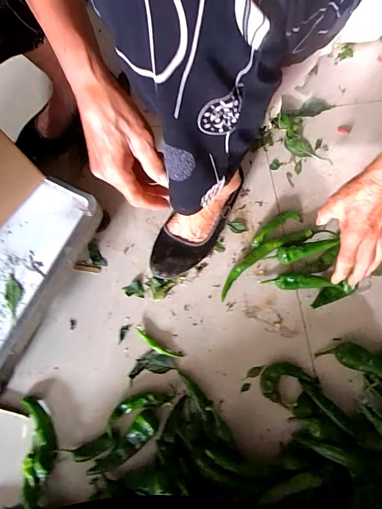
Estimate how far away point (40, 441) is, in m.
0.448
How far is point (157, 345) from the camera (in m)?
0.496
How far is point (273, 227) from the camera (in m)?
0.536
